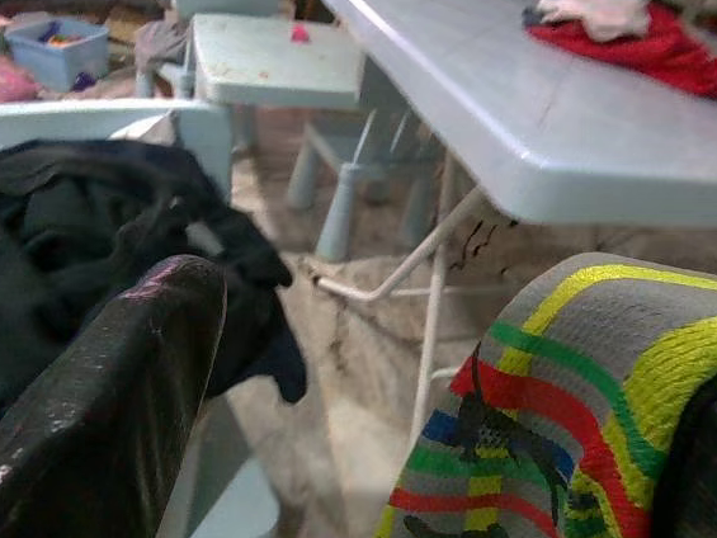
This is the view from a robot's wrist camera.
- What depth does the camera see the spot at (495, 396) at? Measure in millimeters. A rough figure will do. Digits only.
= 123
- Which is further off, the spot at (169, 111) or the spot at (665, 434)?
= spot at (169, 111)
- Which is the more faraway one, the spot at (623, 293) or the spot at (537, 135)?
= spot at (537, 135)
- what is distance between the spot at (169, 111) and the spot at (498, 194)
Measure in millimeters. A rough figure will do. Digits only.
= 359
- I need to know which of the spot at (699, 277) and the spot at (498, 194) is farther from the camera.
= spot at (498, 194)
